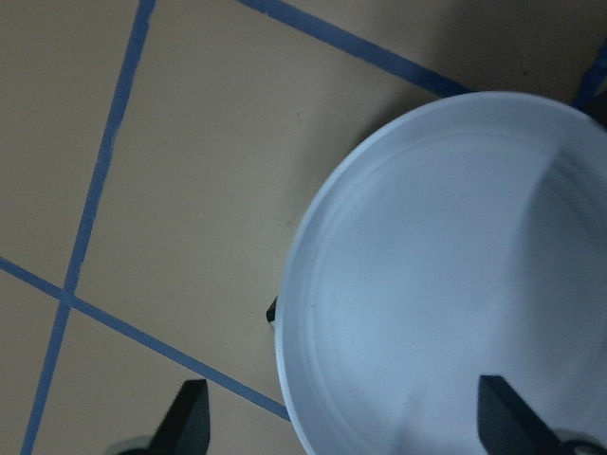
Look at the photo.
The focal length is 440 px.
Prompt: Find the real distance, not the image one, between the point at (254, 65) and the point at (91, 100).
Response: 10.7 centimetres

Prompt: What distance separates the point at (226, 229) from the camera?
Response: 27.6 centimetres

Prompt: What distance separates the point at (254, 65) from the camera?
Response: 24.6 centimetres

Prompt: Is the point at (91, 100) at less than 65 centimetres from the camera?
Response: Yes

Prompt: From the camera, how far is the point at (503, 183)?
Response: 22.4 centimetres

Prompt: Estimate how far the point at (226, 229) lies from the point at (329, 334) in the physical scene.
Response: 9.1 centimetres

Prompt: What's the distance to the point at (156, 99) from the camera position?
Response: 26.2 centimetres

Prompt: Estimate the distance from the camera to the point at (300, 43).
Response: 23.8 centimetres

